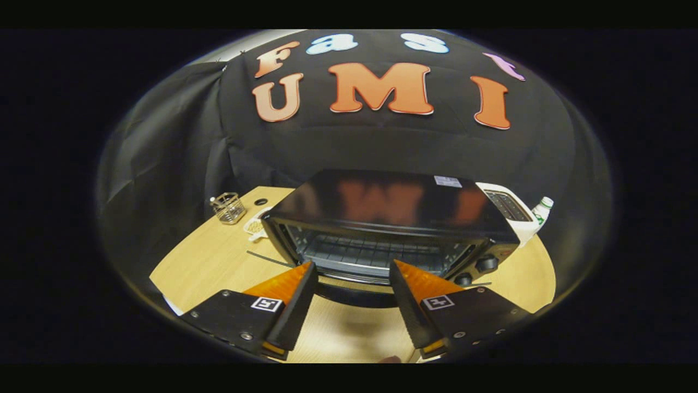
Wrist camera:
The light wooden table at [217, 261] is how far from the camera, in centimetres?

about 40.0 centimetres

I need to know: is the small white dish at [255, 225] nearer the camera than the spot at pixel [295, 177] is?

yes

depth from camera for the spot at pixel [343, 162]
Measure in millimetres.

about 649 millimetres

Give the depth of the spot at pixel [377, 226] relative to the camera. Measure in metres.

about 0.215 metres

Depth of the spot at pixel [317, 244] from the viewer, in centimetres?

about 39.5 centimetres

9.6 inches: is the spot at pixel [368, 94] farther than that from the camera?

yes

